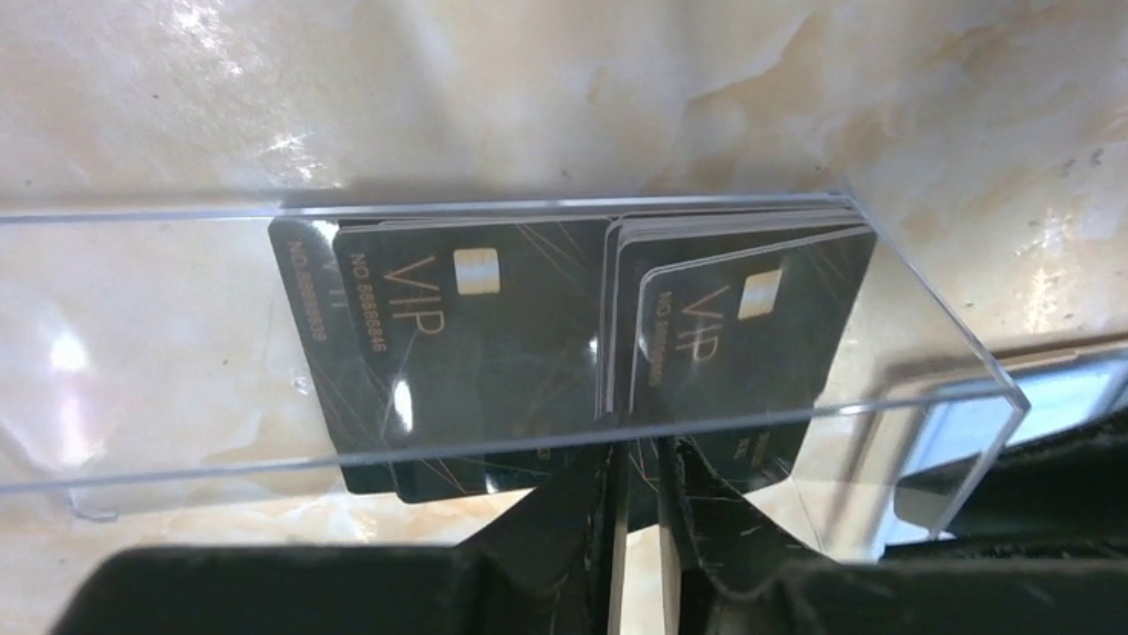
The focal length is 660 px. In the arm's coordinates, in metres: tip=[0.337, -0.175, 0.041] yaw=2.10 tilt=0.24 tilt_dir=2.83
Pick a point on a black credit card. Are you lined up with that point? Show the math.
Black credit card: at (473, 296)
Where the gripper would land: (621, 360)
Offset right in the picture ≈ -0.032 m
Offset up in the picture ≈ 0.033 m
Picture right, in the arm's axes = (cos(yaw), sin(yaw)) = (cos(2.10), sin(2.10)) = (-0.505, 0.863)
Picture up, in the arm's axes = (-sin(yaw), cos(yaw)) = (-0.863, -0.505)
Move = offset right * picture right + offset up * picture up = -0.032 * (-0.505, 0.863) + 0.033 * (-0.863, -0.505) = (-0.012, -0.044) m
Target = tip + move = (0.337, -0.175) + (-0.012, -0.044) = (0.325, -0.219) m
Length of the move = sqrt((-0.012)^2 + (-0.044)^2) = 0.046 m
Lined up (within 0.02 m)? 0.046 >= 0.02, so no
